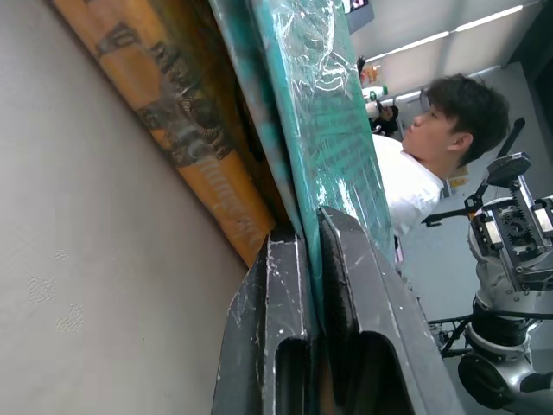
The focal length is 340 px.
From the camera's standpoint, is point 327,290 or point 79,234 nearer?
point 327,290

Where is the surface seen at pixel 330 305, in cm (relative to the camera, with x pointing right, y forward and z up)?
(1.0, 6.6, -1.9)

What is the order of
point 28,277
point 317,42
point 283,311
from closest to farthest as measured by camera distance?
point 283,311 < point 28,277 < point 317,42

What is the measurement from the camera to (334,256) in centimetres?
7.0

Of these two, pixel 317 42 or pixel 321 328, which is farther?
pixel 317 42

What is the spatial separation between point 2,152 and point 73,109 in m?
0.027

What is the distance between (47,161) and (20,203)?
0.016 metres

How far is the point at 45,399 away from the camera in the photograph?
84mm

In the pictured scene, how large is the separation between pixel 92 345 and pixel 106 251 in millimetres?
29

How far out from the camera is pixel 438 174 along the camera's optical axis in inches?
38.32

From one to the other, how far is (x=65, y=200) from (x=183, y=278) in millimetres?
54

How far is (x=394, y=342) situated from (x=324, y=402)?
2.1 centimetres

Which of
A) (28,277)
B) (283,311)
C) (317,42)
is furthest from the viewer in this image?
(317,42)

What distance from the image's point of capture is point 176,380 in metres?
0.126

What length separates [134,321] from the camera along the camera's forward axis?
0.114 meters

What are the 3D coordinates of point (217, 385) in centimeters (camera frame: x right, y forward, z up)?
(-1.0, 5.8, -3.0)

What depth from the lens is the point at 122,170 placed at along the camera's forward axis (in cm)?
11.9

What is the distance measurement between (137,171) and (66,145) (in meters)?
0.025

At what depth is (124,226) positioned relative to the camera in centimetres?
11.7

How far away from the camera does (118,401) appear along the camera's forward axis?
10.3 centimetres

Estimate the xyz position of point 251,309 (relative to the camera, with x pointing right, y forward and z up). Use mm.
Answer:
(-5, 66, -19)

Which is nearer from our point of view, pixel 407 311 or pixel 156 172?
pixel 407 311

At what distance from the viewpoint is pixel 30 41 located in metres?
0.099
